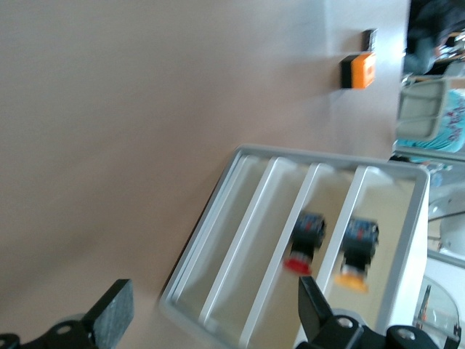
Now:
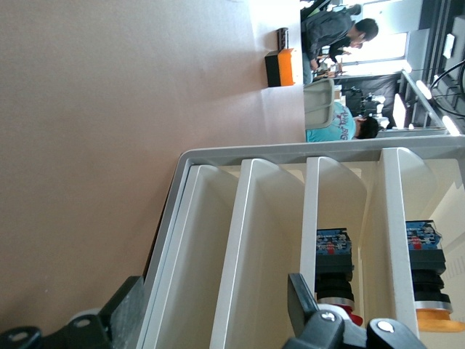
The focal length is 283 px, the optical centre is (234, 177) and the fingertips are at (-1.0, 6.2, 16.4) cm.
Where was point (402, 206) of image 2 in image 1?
[352, 209]
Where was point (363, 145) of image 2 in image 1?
[350, 160]
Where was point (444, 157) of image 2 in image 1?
[405, 178]
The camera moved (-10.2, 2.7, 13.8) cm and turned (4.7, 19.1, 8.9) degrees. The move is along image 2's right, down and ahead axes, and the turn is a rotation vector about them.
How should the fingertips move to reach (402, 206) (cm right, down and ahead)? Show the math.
Match in image 1: (352, 209)
Lens distortion: small
Corrected for the turn = (352, 209) rotated by (-4.7, -19.1, -8.9) degrees = (257, 219)
Parallax in x = 257 − 402 = -145 px
Pixels from centre = 257 − 234 = 23 px
Depth = (focal length × move right − pixels from centre × move ahead) ÷ parallax = (283 × (-10.2) − 23 × 13.8) ÷ (-145) = (-2886.6 − 317.4) ÷ (-145) = -3204 ÷ (-145) = 22.1 cm
Right of the camera ≈ 13.3 cm
Down from the camera ≈ 2.2 cm
From the fingertips = (right, down, depth) − fingertips = (13.3, 2.2, 22.1) − (-1.0, 6.2, 16.4) = (14.3, -4.0, 5.7) cm
If I closed now, would that point be between the fingertips? no
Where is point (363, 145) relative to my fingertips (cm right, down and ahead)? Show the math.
Match in image 1: (350, 160)
Lens distortion: small
Corrected for the turn = (350, 160) rotated by (-4.7, -19.1, -8.9) degrees = (248, 174)
Parallax in x = 248 − 363 = -115 px
Pixels from centre = 248 − 234 = 14 px
Depth = (focal length × move right − pixels from centre × move ahead) ÷ parallax = (283 × (-10.2) − 14 × 13.8) ÷ (-115) = (-2886.6 − 193.2) ÷ (-115) = -3079.8 ÷ (-115) = 26.8 cm
Right of the camera = (x − centre x) × depth ÷ focal length = (363 − 234) × 26.8 ÷ 283 = 12.2 cm
Down from the camera = (y − centre y) × depth ÷ focal length = (145 − 177) × 26.8 ÷ 283 = -3.0 cm
From the fingertips = (right, down, depth) − fingertips = (12.2, -3.0, 26.8) − (-1.0, 6.2, 16.4) = (13.2, -9.2, 10.4) cm
If I closed now, would that point be between the fingertips? no
